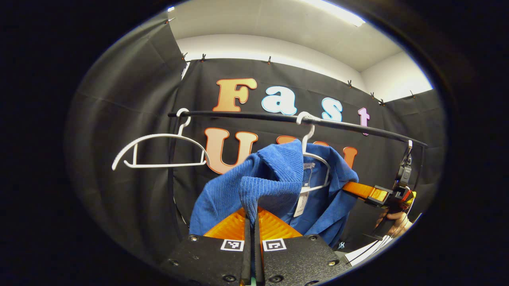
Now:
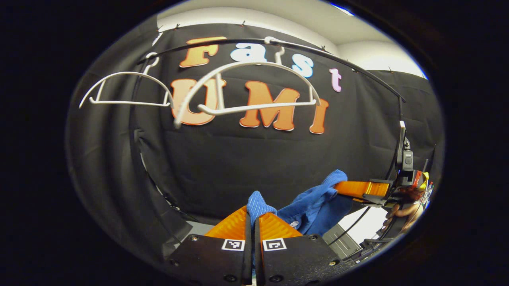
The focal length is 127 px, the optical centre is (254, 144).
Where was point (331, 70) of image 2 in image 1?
[359, 112]
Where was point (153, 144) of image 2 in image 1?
[185, 183]
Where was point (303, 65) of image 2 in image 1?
[332, 111]
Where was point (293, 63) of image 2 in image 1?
[323, 110]
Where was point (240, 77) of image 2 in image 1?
[272, 130]
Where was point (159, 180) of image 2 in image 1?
[185, 212]
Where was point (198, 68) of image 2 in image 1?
[230, 119]
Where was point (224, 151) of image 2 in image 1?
hidden
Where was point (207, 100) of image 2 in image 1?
[239, 154]
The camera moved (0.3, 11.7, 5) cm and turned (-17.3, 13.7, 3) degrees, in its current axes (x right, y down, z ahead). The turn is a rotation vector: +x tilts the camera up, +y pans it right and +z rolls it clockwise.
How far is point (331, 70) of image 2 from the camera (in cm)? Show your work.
Same point in image 1: (359, 112)
Lens distortion: too large to triangulate
Depth by eye ≈ 69.3 cm
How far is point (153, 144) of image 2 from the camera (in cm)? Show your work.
Same point in image 1: (185, 183)
Lens distortion: too large to triangulate
Depth by eye ≈ 61.1 cm
